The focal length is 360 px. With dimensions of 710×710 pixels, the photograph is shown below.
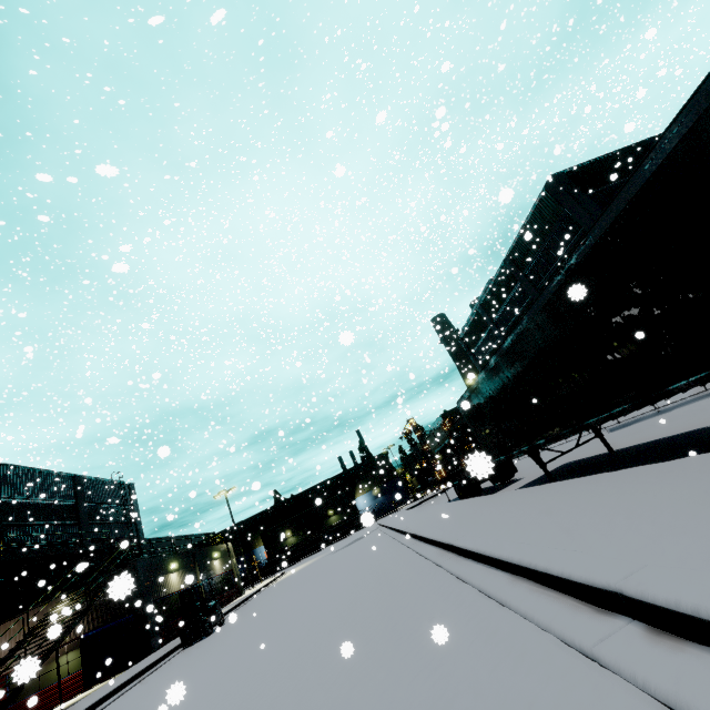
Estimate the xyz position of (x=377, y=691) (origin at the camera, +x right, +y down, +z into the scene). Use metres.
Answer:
(0.22, 3.24, 3.41)

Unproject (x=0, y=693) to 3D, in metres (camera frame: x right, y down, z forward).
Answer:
(-6.95, 6.65, 6.96)

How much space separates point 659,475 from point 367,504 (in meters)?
71.6

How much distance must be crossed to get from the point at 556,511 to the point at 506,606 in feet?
7.50

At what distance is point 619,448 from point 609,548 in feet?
33.9

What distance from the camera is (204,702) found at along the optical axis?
19.9ft

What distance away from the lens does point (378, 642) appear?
4.69 metres

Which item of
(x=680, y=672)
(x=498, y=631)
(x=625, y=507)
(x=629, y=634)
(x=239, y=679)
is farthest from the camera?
(x=239, y=679)

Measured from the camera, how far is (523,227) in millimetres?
28625

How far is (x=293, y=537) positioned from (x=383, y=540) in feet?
160

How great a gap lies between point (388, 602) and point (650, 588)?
206 inches

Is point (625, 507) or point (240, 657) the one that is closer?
point (625, 507)

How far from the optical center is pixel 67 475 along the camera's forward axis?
3034 centimetres

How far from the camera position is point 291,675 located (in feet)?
17.0

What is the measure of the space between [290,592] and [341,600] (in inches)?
390

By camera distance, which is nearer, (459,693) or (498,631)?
(459,693)

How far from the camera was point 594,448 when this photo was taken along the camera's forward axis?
46.8 feet

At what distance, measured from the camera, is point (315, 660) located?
5.29 m

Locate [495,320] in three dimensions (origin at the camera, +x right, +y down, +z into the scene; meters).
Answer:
(14.84, -3.69, 37.53)

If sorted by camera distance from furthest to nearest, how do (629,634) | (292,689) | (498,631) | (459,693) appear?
(292,689) → (498,631) → (459,693) → (629,634)

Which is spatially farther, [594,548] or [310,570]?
[310,570]

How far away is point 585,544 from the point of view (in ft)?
11.8

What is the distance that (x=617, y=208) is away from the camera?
5332mm
